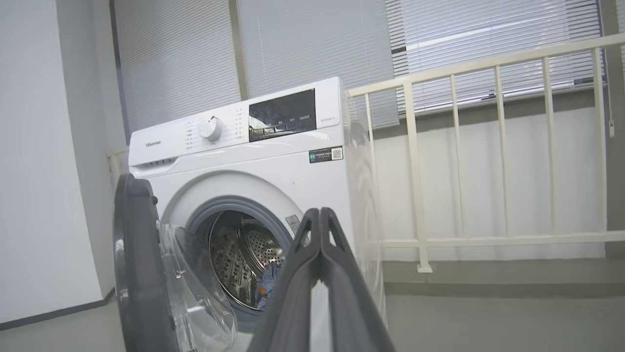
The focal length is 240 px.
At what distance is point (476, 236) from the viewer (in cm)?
107.1

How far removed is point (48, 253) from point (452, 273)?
2.133 metres

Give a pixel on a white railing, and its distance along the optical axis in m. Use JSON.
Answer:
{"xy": [489, 146], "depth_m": 1.033}

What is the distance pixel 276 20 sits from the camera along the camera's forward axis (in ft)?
4.134

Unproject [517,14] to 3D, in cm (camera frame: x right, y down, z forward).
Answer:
(86.7, -67.3, 95.8)

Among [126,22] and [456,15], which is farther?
[126,22]

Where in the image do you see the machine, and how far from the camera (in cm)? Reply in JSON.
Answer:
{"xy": [254, 165], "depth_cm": 48.0}

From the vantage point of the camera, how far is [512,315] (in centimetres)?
84.3

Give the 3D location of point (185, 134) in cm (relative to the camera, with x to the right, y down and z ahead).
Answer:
(-28.3, -8.9, 53.4)

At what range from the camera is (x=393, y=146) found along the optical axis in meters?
1.134

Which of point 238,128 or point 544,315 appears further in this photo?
point 544,315

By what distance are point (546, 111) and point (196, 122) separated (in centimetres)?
126.5

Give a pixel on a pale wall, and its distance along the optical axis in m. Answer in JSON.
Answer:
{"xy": [44, 170], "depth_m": 1.219}

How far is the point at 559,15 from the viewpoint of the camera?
915 millimetres

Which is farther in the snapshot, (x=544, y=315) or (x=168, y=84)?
(x=168, y=84)

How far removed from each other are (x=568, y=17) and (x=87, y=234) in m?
2.613

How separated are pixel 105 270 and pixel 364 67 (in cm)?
195.2

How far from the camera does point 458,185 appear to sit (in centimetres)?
107.7

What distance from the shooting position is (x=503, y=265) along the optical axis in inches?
42.01

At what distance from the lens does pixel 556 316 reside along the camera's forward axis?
2.619 ft
